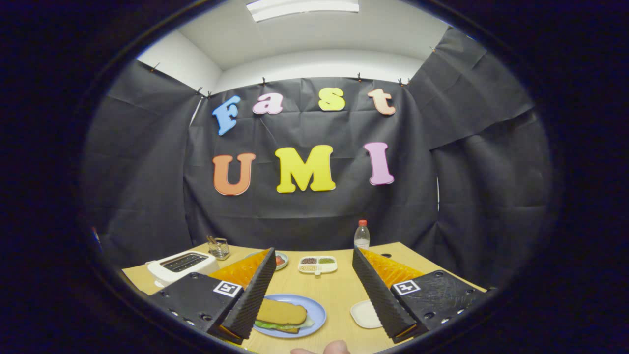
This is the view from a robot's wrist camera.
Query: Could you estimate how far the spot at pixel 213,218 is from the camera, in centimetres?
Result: 85.6 cm
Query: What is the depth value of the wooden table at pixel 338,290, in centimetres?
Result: 38.8 cm
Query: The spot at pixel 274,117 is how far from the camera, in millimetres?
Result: 980 mm
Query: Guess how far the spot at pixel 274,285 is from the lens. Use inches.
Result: 16.3 in
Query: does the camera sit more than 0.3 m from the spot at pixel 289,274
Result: yes
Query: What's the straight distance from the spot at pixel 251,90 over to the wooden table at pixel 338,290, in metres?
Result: 1.537 m
